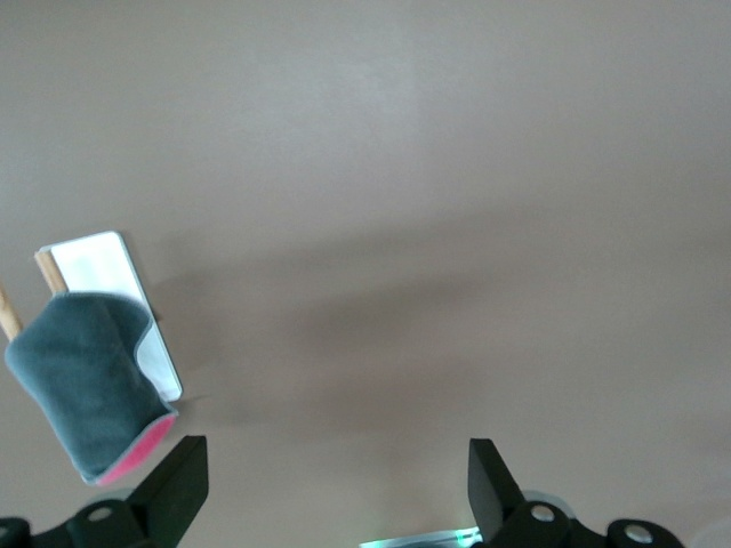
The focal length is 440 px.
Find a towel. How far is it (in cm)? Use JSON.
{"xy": [72, 359], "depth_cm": 47.2}
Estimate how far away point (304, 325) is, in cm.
58.9
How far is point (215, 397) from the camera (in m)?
0.619
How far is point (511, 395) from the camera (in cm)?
62.5
